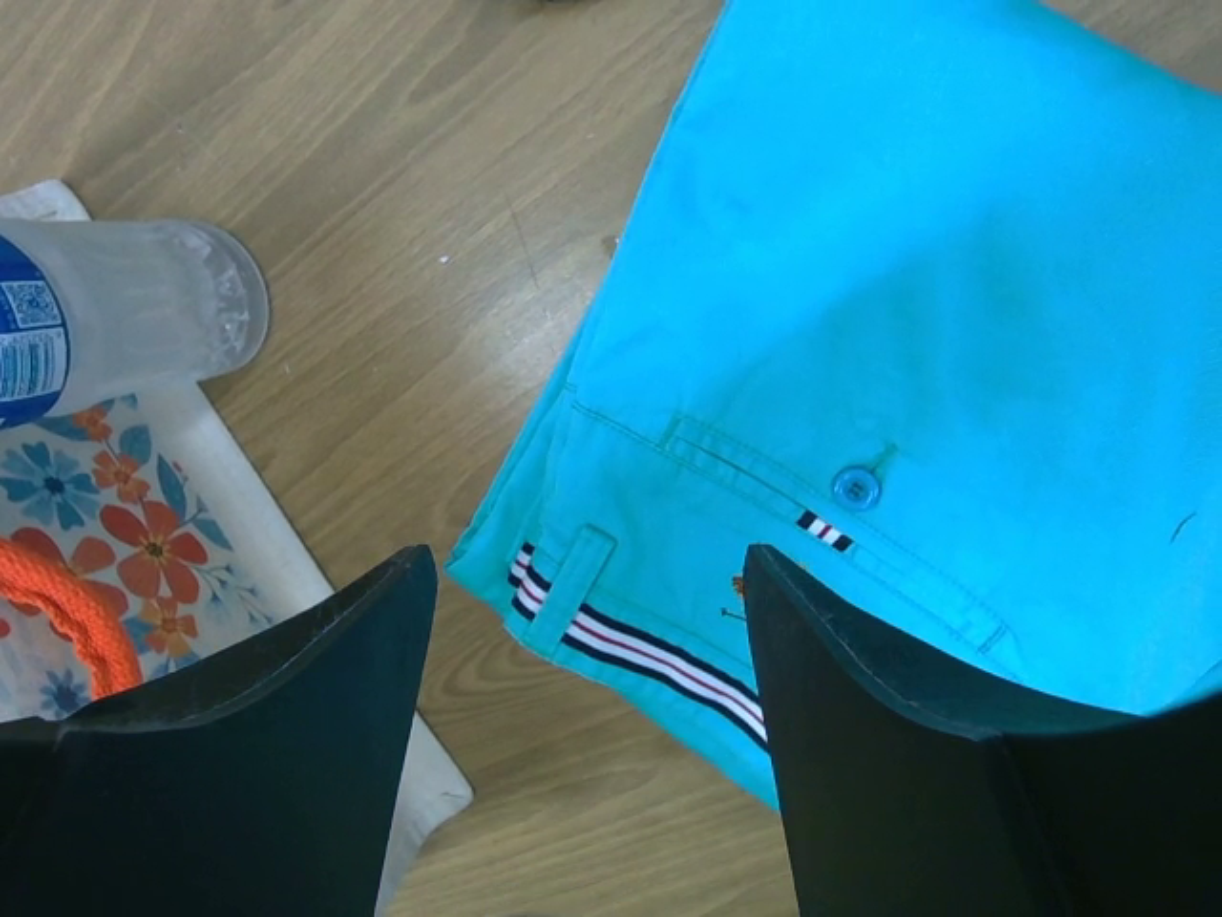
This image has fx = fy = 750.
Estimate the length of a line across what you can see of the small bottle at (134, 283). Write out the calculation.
True span ~ 6.3 cm
Edges: (134, 222), (134, 392)
Span in pixels = 392 - 222 = 170 px
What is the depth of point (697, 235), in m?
0.24
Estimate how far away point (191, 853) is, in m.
0.07
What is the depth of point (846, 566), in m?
0.26
